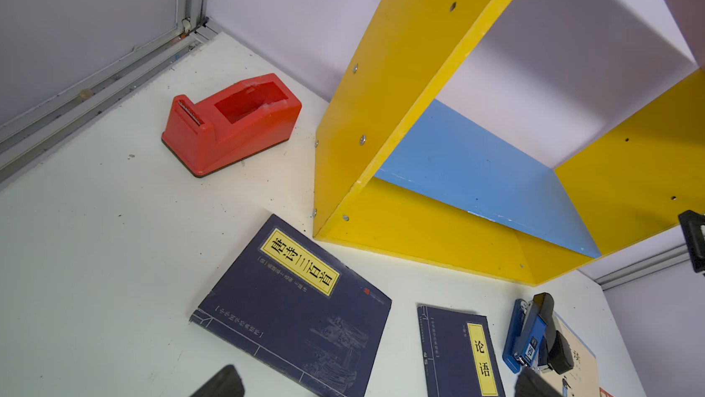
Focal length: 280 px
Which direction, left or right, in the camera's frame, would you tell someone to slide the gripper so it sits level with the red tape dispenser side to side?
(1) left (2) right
(1)
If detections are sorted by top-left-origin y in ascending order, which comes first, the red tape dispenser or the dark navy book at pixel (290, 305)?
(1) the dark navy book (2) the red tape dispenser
(2)
